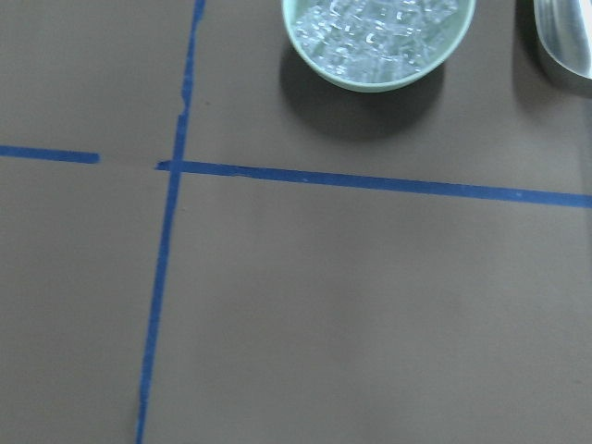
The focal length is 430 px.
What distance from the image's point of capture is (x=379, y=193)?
0.35m

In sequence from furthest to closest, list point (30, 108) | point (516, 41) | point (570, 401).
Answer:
point (30, 108) → point (516, 41) → point (570, 401)

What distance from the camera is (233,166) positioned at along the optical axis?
1.200 feet

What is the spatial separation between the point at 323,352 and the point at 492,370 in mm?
132

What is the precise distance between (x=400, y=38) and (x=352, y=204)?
133 millimetres

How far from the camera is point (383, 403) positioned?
33.9cm

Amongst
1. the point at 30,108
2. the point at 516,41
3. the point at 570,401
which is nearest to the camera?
the point at 570,401

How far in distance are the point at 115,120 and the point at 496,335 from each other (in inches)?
14.45

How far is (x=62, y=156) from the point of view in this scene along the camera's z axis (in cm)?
38.4

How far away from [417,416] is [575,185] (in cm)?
21.9

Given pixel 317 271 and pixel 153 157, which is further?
pixel 153 157

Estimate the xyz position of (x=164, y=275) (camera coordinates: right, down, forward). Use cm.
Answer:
(-11.4, 4.7, 36.7)

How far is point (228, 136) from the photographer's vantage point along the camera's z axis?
14.49 inches

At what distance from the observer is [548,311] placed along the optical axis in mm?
329

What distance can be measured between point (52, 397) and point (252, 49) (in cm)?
34.9

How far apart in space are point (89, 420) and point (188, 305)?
0.13 metres

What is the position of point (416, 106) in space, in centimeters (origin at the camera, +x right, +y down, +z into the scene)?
(9.8, -9.4, 35.1)

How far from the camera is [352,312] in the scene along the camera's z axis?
347 millimetres

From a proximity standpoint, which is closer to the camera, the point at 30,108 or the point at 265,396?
the point at 265,396

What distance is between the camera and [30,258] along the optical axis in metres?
0.38

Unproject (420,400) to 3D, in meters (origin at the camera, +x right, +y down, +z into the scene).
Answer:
(0.097, 0.142, 0.336)

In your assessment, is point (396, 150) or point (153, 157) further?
point (153, 157)

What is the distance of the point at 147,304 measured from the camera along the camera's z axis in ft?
1.20
